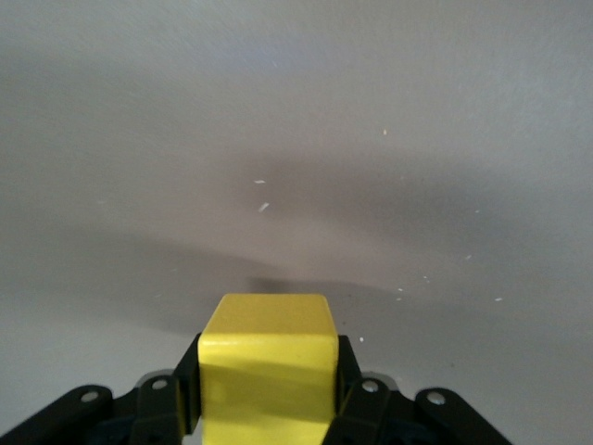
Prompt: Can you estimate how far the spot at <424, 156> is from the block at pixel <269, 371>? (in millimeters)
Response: approx 125 millimeters

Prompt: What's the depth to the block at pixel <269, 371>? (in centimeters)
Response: It's roughly 12.5 centimeters from the lens.

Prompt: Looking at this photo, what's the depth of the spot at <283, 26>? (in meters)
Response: It's 0.160 meters away.

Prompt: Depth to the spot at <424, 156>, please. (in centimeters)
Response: It's 18.0 centimeters away.

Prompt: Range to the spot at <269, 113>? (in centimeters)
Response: Roughly 17.3 centimeters.

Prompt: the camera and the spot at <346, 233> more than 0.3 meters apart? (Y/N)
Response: N

